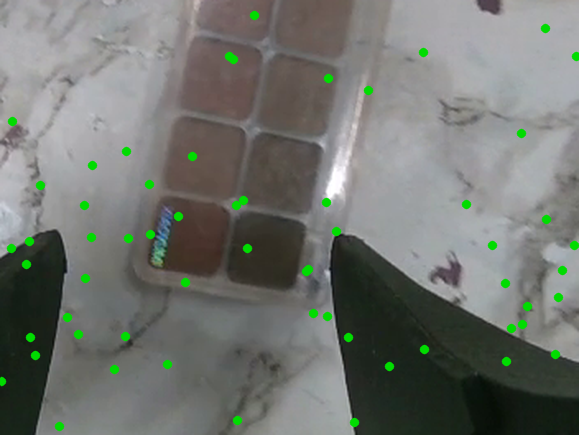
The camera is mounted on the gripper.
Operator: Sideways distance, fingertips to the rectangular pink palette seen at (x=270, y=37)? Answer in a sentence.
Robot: With respect to the gripper tips, the lateral displacement of the rectangular pink palette seen at (x=270, y=37) is 19 millimetres to the right.
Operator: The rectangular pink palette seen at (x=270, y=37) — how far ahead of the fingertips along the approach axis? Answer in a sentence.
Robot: The forward distance from the fingertips along the gripper's axis to the rectangular pink palette seen at (x=270, y=37) is 56 millimetres.
